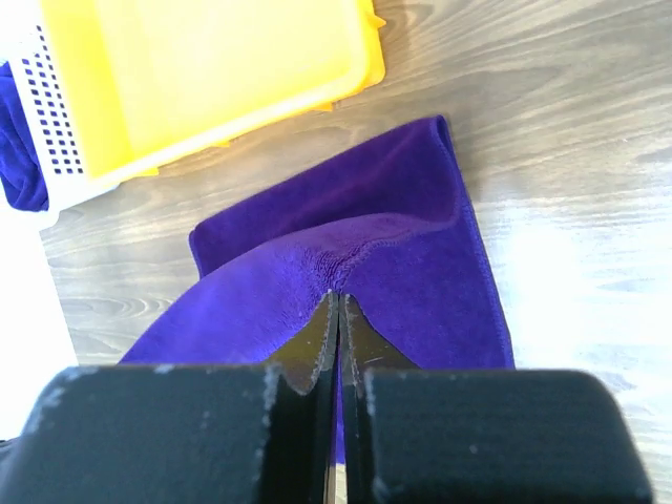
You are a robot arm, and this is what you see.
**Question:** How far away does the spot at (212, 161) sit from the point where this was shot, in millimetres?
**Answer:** 454 mm

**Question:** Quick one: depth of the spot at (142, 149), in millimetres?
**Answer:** 507 mm

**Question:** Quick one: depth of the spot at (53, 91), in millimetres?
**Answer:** 445 mm

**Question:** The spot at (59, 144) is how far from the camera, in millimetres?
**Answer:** 449 mm

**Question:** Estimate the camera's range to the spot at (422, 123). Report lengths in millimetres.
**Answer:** 312 mm

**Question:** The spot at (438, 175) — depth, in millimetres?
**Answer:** 314 mm

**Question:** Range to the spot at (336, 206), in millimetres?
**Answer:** 370 mm

